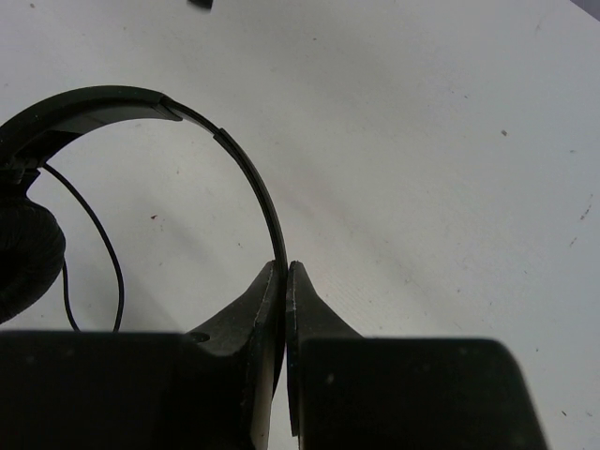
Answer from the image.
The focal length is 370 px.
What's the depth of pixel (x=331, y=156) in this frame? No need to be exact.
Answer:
Roughly 365 mm from the viewpoint.
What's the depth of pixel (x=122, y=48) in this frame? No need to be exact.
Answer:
Roughly 391 mm from the viewpoint.
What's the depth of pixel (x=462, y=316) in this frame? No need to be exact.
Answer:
Roughly 323 mm from the viewpoint.
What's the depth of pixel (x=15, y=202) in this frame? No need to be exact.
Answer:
Roughly 147 mm from the viewpoint.
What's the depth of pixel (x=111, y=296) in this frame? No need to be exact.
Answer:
Roughly 311 mm from the viewpoint.
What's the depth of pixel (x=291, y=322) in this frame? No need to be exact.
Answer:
Roughly 86 mm from the viewpoint.
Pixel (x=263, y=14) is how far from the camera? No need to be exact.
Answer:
It's 415 mm away.
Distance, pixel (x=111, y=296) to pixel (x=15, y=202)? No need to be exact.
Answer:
Approximately 183 mm.
